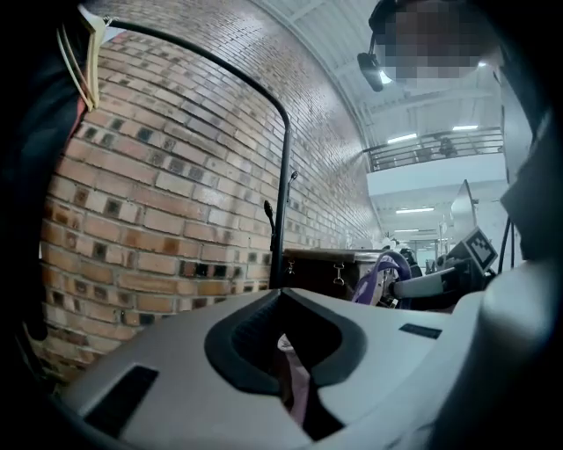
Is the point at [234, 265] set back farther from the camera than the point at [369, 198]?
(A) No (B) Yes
(A) No
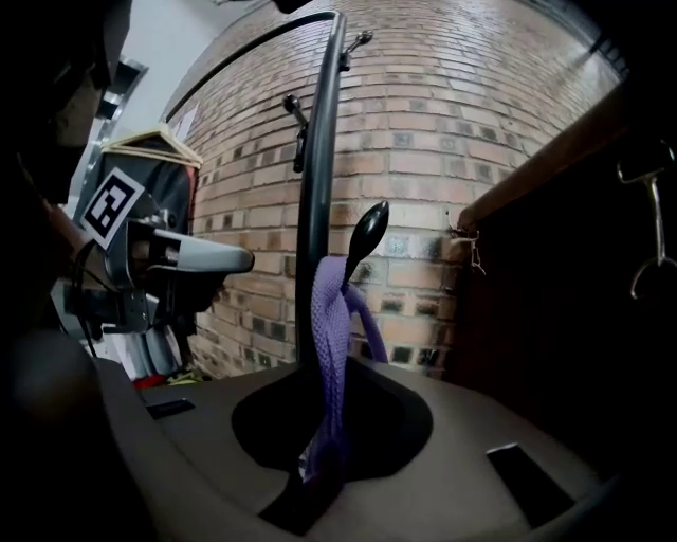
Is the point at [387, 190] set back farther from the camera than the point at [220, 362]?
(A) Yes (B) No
(B) No
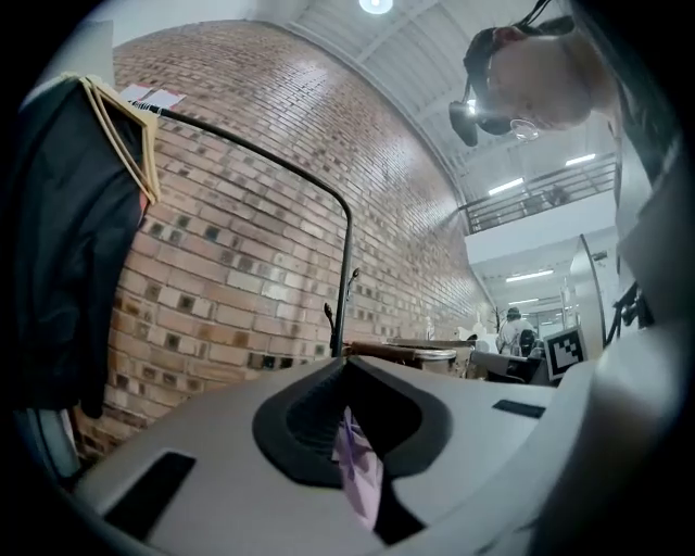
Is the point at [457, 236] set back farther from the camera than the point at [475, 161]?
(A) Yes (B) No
(B) No
